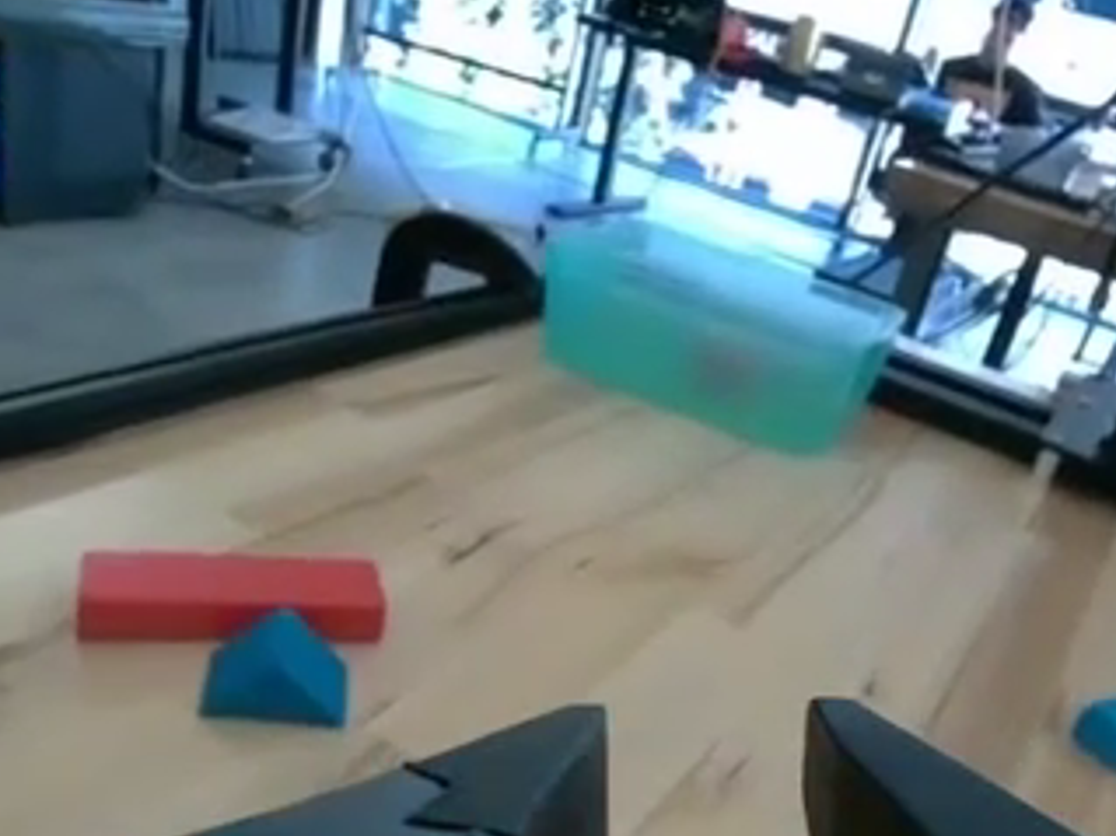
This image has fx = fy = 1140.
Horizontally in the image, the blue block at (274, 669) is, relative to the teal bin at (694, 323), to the left.
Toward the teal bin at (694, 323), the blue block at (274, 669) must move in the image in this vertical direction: up.
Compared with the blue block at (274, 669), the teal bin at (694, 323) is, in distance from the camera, farther.
